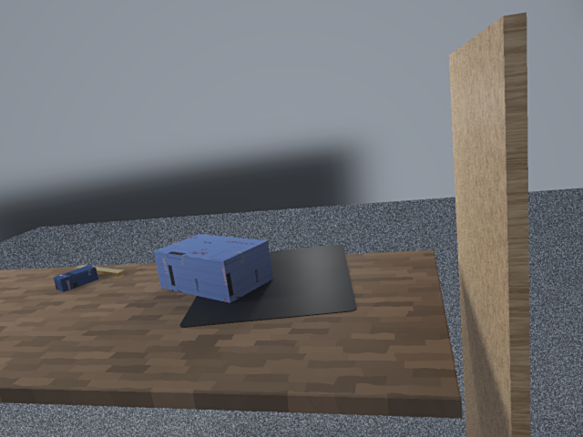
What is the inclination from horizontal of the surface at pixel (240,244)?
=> 0°
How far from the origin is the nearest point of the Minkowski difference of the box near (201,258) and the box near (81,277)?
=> 221 millimeters
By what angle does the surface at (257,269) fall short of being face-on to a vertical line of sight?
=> 90°
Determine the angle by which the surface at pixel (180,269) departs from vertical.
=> 0°
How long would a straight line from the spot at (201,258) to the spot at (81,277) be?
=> 384 millimeters
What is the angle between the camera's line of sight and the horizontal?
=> 13°
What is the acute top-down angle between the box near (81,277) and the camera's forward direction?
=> 43°
